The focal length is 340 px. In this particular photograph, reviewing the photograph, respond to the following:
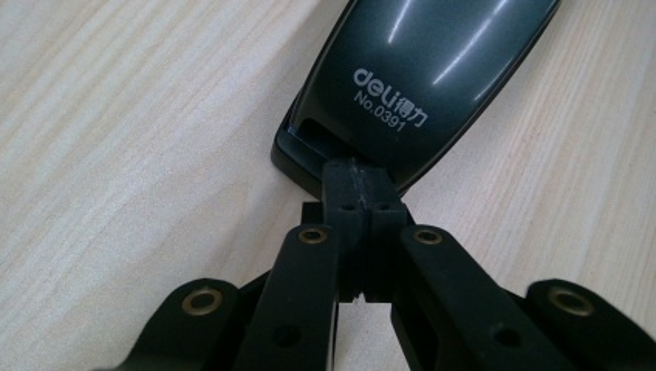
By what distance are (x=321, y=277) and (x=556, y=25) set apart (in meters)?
0.183

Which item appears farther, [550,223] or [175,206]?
[550,223]

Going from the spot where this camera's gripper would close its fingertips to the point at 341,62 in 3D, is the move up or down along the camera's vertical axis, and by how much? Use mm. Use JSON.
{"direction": "up", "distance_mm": 39}

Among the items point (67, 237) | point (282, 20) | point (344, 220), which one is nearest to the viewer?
point (344, 220)

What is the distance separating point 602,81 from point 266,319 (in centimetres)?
19.5

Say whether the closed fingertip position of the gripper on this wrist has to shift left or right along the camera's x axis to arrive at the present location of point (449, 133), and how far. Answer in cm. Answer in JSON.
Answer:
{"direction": "right", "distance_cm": 2.2}

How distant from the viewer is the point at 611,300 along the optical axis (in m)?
0.134

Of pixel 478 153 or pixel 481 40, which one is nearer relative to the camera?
pixel 481 40

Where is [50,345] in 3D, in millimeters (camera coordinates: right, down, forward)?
(-82, 48, 98)

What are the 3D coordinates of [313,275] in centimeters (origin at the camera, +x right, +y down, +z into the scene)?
(-0.2, 1.7, 6.2)

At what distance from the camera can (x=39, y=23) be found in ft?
0.392

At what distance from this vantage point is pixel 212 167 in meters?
0.119

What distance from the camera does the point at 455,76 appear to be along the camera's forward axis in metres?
0.086

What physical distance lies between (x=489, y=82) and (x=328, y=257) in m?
0.061

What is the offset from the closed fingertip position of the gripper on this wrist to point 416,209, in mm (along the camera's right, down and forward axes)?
(24, 3, 16)

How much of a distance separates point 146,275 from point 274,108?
7.3 cm

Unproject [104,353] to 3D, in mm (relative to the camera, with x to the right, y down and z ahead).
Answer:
(-67, 51, 100)

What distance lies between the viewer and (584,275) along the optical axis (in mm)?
135

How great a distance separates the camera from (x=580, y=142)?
5.94 inches

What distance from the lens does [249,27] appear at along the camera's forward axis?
5.29 inches

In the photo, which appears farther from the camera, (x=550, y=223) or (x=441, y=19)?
(x=550, y=223)

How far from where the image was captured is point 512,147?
0.144m

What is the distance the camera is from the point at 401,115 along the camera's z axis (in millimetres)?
90

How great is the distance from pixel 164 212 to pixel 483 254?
0.387 feet

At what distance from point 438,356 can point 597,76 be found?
0.573ft

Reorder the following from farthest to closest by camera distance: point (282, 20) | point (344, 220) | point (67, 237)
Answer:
point (282, 20) → point (67, 237) → point (344, 220)

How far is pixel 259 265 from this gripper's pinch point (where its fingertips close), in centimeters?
4.0
